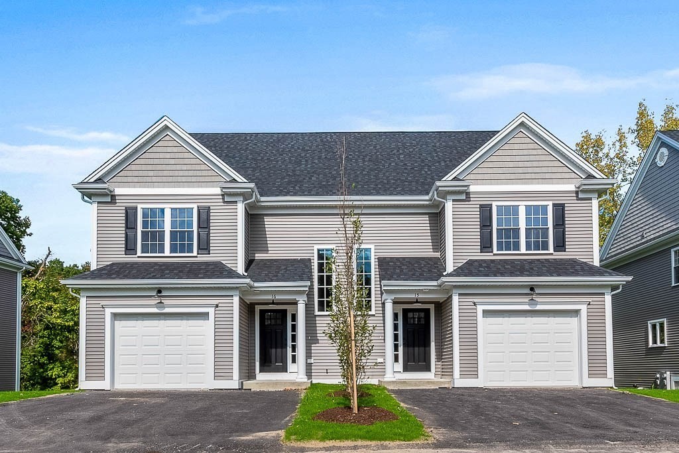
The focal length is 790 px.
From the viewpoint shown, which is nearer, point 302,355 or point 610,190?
point 302,355

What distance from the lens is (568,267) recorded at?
73.6ft

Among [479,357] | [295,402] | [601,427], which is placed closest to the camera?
[601,427]

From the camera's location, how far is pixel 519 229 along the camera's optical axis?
23.2 m

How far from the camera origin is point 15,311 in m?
27.7

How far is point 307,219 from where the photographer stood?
977 inches

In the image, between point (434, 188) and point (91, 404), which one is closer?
point (91, 404)

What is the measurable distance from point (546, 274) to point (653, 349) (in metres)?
7.14

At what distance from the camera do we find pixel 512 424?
15.0 m

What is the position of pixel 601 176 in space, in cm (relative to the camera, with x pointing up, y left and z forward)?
(147, -762, 2309)

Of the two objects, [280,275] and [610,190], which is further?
[610,190]

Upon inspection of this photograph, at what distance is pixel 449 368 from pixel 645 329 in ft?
28.0

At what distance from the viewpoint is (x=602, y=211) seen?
42000 millimetres

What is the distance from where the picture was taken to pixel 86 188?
23.1 meters

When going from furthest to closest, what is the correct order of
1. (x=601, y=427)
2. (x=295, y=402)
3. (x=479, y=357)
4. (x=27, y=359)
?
1. (x=27, y=359)
2. (x=479, y=357)
3. (x=295, y=402)
4. (x=601, y=427)

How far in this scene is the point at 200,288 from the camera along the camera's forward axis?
21.9 metres

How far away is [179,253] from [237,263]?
5.72ft

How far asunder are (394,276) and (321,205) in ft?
11.1

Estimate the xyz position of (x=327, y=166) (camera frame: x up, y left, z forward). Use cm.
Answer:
(200, 41, 2655)

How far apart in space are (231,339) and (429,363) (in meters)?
6.24

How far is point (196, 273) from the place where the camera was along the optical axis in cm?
2220

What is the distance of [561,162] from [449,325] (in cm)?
583

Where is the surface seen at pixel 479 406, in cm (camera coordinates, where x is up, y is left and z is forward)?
(-394, -307, 1736)
